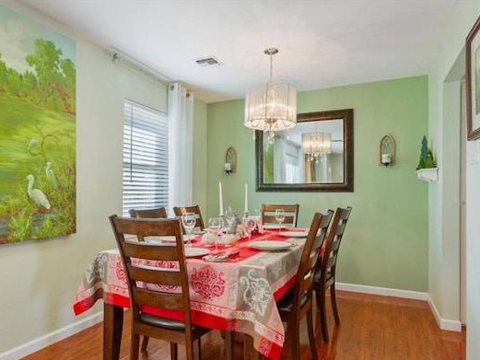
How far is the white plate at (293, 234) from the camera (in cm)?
255.7
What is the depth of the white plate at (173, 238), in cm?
234.9
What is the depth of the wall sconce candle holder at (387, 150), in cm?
370.1
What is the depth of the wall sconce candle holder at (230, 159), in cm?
456.6
